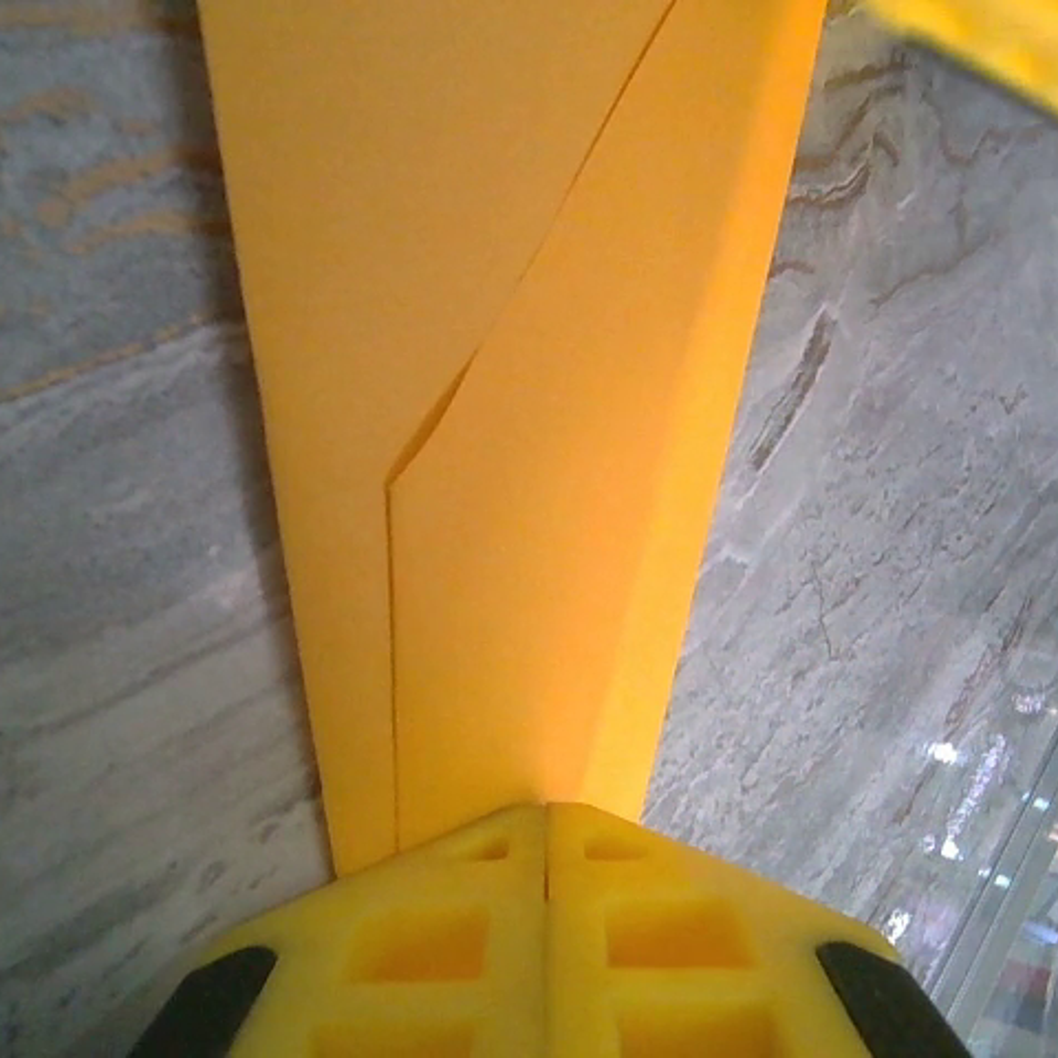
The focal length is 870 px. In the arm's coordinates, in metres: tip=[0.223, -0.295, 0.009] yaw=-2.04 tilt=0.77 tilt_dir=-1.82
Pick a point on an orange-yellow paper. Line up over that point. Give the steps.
Orange-yellow paper: pixel (514, 397)
Going straight down, the gripper lands at: (526, 848)
Gap right in the image: about -0.007 m
Gap up in the image: about 0.050 m
Image right, in the arm's axes = (cos(yaw), sin(yaw)) = (cos(-2.04), sin(-2.04)) = (-0.452, -0.892)
Image up, in the arm's axes = (-sin(yaw), cos(yaw)) = (0.892, -0.452)
Move = gap right * image right + gap up * image up = -0.007 * (-0.452, -0.892) + 0.050 * (0.892, -0.452) = (0.048, -0.016) m
Target = tip + move = (0.223, -0.295) + (0.048, -0.016) = (0.271, -0.311) m
Distance to move = sqrt(0.048^2 + (-0.016)^2) = 0.051 m
Lined up to begin with (within 0.02 m)? 0.051 >= 0.02, so no
